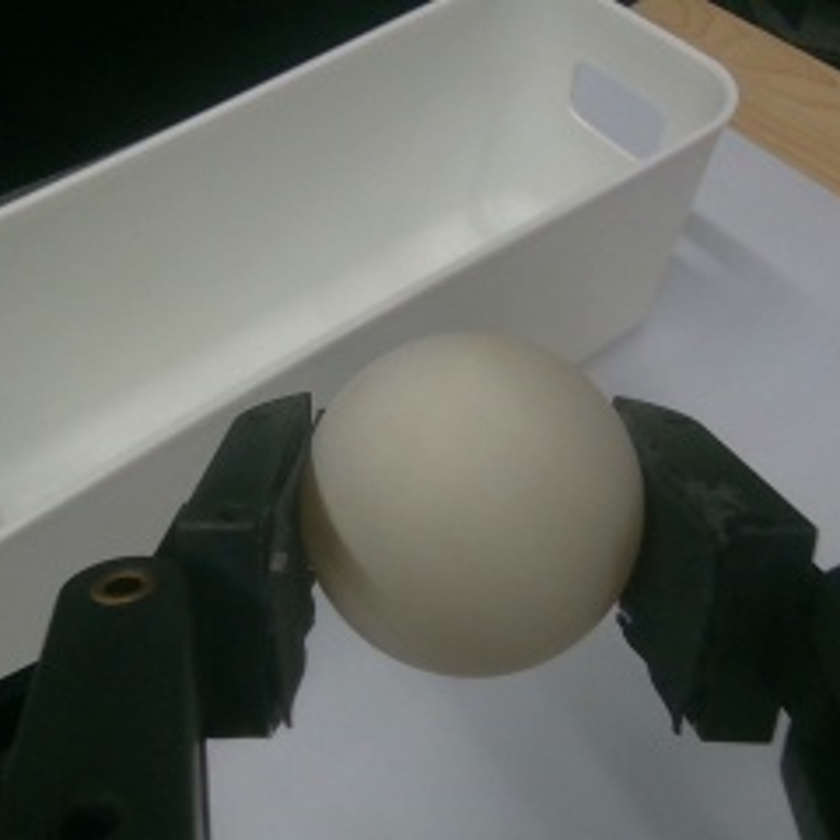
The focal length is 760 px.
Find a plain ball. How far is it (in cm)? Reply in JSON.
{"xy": [414, 558], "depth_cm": 8.1}
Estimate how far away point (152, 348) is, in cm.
26.8
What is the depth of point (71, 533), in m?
0.16
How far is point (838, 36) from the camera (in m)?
1.34
